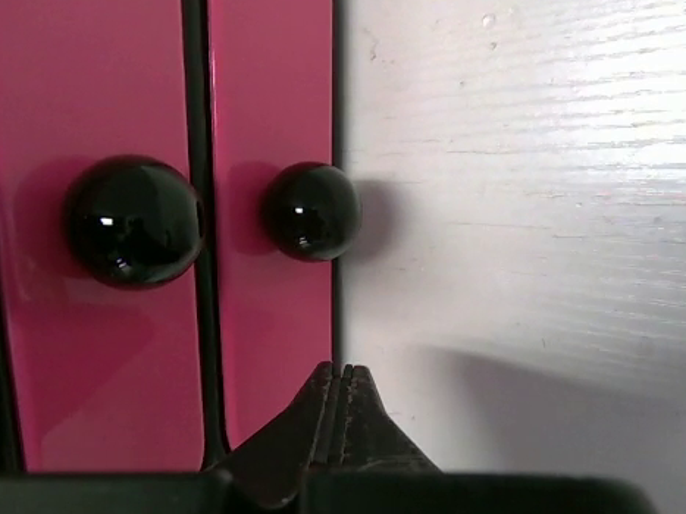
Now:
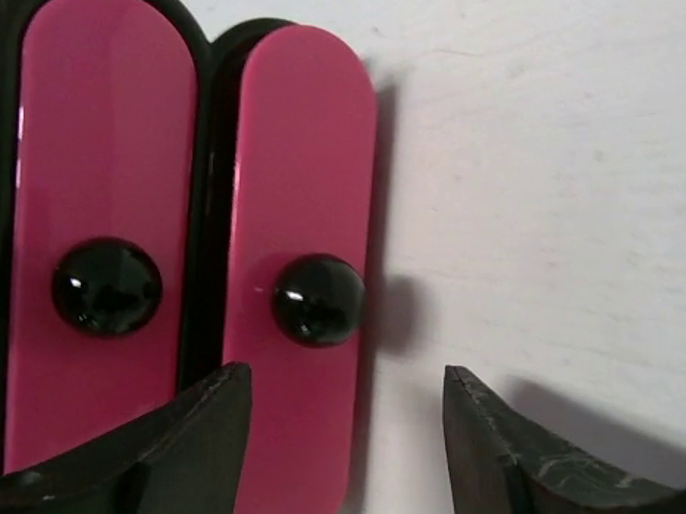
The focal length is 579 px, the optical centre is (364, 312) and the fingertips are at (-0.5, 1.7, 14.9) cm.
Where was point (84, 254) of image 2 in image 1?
[108, 183]
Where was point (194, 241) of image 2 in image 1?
[201, 154]
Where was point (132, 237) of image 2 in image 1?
[151, 153]
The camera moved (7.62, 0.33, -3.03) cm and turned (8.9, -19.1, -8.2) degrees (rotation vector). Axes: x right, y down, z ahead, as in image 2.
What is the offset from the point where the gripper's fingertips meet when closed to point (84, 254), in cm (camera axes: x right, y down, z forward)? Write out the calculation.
In image 1: (108, 183)
Lens distortion: small
With the camera's turn undone = (108, 183) rotated by (-8.9, 19.1, 8.2) degrees = (331, 263)
Parallax in x = 331 − 84 = 247 px
Pixels from centre = 331 − 364 = -33 px
Depth = (focal length × move right − pixels from centre × move ahead) ÷ parallax = (579 × 7.62 − (-33) × (-3.03)) ÷ 247 = (4411.98 − 99.99) ÷ 247 = 4311.99 ÷ 247 = 17.5 cm
Right of the camera = (x − centre x) × depth ÷ focal length = (84 − 364) × 17.5 ÷ 579 = -8.5 cm
Down from the camera = (y − centre y) × depth ÷ focal length = (254 − 312) × 17.5 ÷ 579 = -1.8 cm
From the fingertips = (right, down, depth) − fingertips = (-8.5, -1.8, 17.5) − (-0.5, 1.7, 14.9) = (-8.0, -3.5, 2.6) cm
Between the fingers? no
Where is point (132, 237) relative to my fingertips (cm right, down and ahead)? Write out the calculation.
In image 1: (151, 153)
Lens distortion: small
With the camera's turn undone = (151, 153) rotated by (-8.9, 19.1, 8.2) degrees = (372, 240)
Parallax in x = 372 − 132 = 240 px
Pixels from centre = 372 − 364 = 8 px
Depth = (focal length × move right − pixels from centre × move ahead) ÷ parallax = (579 × 7.62 − 8 × (-3.03)) ÷ 240 = (4411.98 − (-24.24)) ÷ 240 = 4436.22 ÷ 240 = 18.5 cm
Right of the camera = (x − centre x) × depth ÷ focal length = (132 − 364) × 18.5 ÷ 579 = -7.4 cm
Down from the camera = (y − centre y) × depth ÷ focal length = (237 − 312) × 18.5 ÷ 579 = -2.4 cm
From the fingertips = (right, down, depth) − fingertips = (-7.4, -2.4, 18.5) − (-0.5, 1.7, 14.9) = (-6.9, -4.1, 3.6) cm
Between the fingers? no
